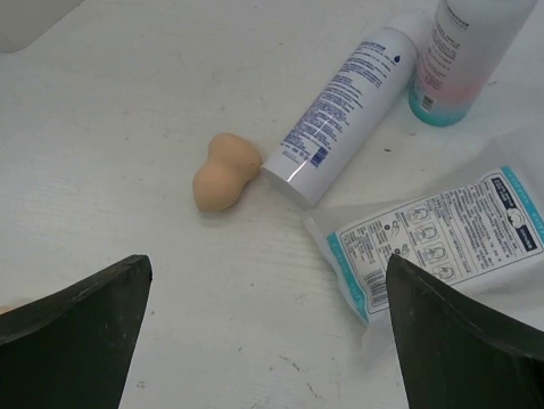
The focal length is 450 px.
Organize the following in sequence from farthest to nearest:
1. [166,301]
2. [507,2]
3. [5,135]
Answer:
[5,135] → [166,301] → [507,2]

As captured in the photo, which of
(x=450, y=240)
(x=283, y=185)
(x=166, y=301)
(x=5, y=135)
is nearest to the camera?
(x=450, y=240)

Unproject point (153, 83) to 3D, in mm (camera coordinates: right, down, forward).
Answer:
(-94, -95, 357)

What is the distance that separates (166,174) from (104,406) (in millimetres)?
236

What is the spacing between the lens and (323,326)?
29.2cm

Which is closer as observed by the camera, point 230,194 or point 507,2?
point 507,2

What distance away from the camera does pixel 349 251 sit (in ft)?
0.882

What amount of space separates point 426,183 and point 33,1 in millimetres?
332

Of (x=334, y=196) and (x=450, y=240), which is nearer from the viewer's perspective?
(x=450, y=240)

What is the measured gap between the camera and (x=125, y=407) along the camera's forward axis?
0.970ft

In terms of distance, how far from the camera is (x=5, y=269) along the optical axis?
1.094ft

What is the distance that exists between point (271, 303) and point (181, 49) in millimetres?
213

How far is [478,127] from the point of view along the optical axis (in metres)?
0.312

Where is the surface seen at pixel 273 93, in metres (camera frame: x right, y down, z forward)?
(0.002, -0.083, 0.341)

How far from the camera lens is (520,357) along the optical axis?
6.8 cm

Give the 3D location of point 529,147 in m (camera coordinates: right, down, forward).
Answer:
(0.178, -0.039, 0.301)

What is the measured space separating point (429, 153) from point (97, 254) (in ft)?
0.819

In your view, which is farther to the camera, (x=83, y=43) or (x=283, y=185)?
(x=83, y=43)

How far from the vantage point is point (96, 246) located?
32.8 cm

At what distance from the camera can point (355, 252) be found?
26.7 centimetres

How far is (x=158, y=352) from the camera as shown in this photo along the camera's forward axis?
0.992 feet

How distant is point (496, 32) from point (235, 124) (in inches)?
7.34

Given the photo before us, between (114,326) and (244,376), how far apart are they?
0.190 m
